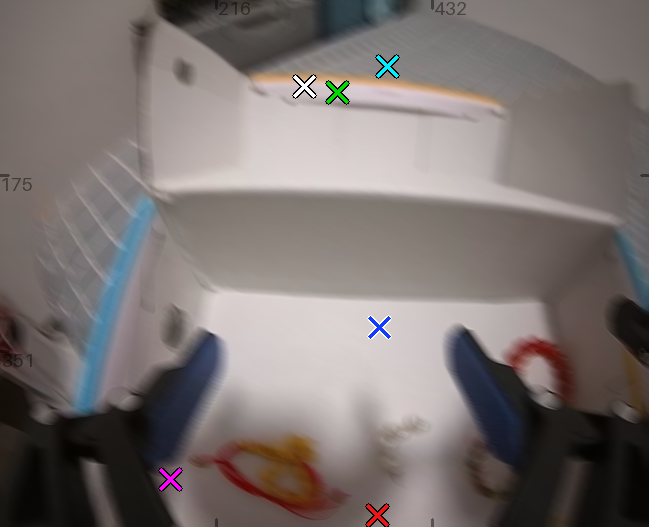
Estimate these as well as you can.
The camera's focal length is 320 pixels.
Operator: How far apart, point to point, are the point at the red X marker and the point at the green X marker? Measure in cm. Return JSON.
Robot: {"answer_cm": 43.0}
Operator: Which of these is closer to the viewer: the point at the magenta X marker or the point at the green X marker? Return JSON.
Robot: {"answer": "point at the magenta X marker"}
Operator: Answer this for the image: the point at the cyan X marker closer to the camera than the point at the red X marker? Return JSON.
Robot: {"answer": false}
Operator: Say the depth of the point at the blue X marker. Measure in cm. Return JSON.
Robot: {"answer_cm": 25.8}
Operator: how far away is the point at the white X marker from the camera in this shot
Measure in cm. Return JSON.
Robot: {"answer_cm": 35.5}
